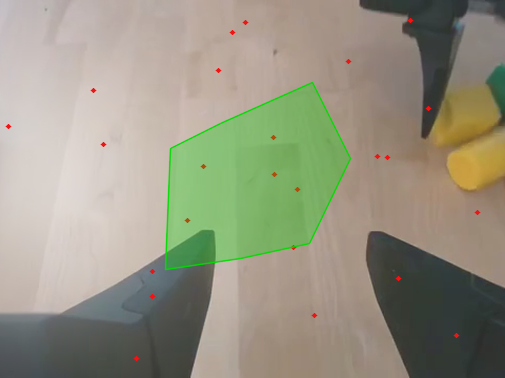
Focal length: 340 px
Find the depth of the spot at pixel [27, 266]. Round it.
~24 cm.

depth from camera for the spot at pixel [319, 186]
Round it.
~24 cm.

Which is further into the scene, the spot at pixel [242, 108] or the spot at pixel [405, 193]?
The spot at pixel [242, 108].

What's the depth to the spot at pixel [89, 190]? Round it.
~26 cm.

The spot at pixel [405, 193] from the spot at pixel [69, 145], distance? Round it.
~26 cm.

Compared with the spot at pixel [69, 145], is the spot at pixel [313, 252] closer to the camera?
Yes.

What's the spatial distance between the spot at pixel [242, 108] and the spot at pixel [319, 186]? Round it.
~9 cm.

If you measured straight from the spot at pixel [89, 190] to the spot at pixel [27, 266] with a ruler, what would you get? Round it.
~7 cm.

